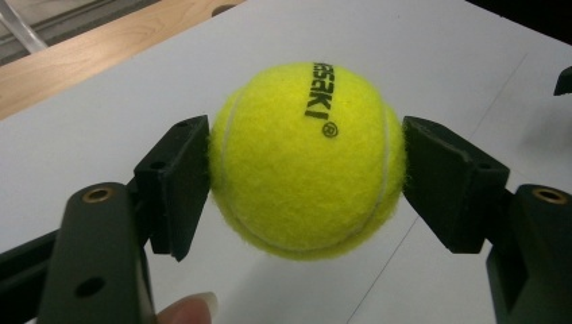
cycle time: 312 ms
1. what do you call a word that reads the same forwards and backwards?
It's called a palindrome.
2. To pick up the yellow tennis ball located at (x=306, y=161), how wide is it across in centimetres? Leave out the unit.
6.6
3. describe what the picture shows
A dark two-jaw gripper holds a yellow-green tennis ball above a white surface, with a fingertip at the bottom edge and a strip of light wood at the upper left.
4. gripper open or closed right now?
Closed on an object
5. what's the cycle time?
312 ms
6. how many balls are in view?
There is one ball.
